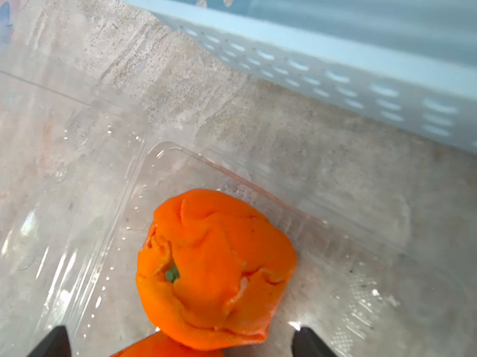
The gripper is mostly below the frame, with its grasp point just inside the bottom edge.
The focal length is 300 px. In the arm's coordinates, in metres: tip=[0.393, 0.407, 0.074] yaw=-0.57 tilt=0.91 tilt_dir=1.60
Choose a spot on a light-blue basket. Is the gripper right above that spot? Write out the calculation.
Light-blue basket: pixel (448, 20)
Going straight down, the gripper lands at: (242, 325)
Error right in the image: about 0.082 m
Error up in the image: about 0.111 m
Image right, in the arm's axes = (cos(yaw), sin(yaw)) = (cos(-0.57), sin(-0.57)) = (0.842, -0.540)
Image up, in the arm's axes = (-sin(yaw), cos(yaw)) = (0.540, 0.842)
Move = error right * image right + error up * image up = 0.082 * (0.842, -0.540) + 0.111 * (0.540, 0.842) = (0.129, 0.049) m
Target = tip + move = (0.393, 0.407) + (0.129, 0.049) = (0.522, 0.456) m
Length of the move = sqrt(0.129^2 + 0.049^2) = 0.138 m
Lined up (within 0.02 m)? 0.138 >= 0.02, so no
